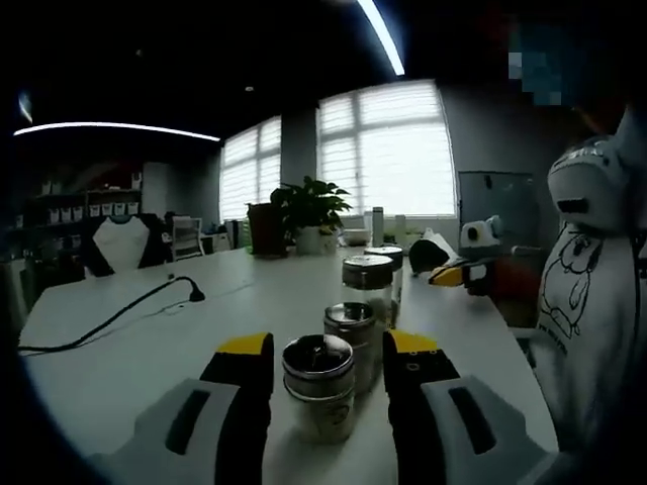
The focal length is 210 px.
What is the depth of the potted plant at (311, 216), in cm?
100.4
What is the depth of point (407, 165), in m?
2.266
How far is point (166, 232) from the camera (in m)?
2.302
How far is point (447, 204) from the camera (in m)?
2.101
